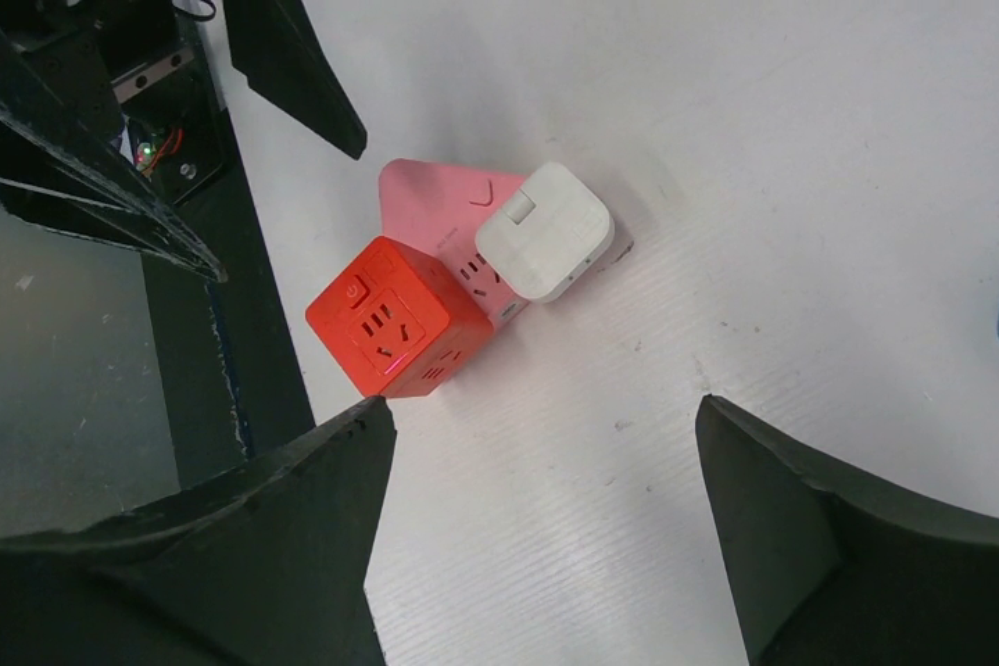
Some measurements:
Q: Which side of the photo, top or bottom, should a crop start from so that the red cube socket disappears before the pink power strip?
[A] bottom
[B] top
A: A
Q: If each object's y is its pixel distance from the top edge of the image, which is farther from zero, the red cube socket or the pink power strip?
[A] the pink power strip
[B] the red cube socket
A: B
